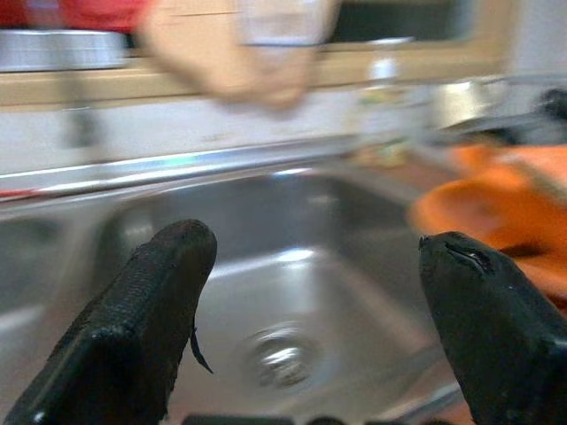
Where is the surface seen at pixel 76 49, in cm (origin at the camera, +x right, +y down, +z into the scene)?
(-28.9, -22.5, 49.0)

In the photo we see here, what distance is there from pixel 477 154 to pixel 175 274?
0.32m

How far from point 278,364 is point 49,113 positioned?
0.44 meters

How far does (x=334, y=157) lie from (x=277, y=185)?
127 mm

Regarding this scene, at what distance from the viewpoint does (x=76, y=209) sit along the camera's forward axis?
440 mm

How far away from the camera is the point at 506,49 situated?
73.7 centimetres

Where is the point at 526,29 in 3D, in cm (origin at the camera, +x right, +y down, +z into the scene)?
(49.5, -37.7, 73.5)

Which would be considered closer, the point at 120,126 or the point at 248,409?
the point at 248,409

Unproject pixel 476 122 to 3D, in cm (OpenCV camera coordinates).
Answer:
(31.1, -14.7, 58.5)

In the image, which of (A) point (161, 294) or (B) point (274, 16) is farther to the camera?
(B) point (274, 16)

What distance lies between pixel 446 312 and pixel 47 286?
1.028 ft

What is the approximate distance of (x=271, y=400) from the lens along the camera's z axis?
383 millimetres

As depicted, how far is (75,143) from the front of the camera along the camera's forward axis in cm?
50.1

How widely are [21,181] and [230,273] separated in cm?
30.9

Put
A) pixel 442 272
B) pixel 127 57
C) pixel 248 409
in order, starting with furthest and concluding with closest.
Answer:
pixel 127 57
pixel 248 409
pixel 442 272

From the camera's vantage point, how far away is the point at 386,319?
1.507ft

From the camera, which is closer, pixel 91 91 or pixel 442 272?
pixel 442 272

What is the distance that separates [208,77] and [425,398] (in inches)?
19.32

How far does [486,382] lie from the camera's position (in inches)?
2.73

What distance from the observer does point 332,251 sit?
0.55m

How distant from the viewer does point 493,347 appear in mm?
68

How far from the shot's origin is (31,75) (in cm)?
46.9

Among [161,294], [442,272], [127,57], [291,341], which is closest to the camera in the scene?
[161,294]
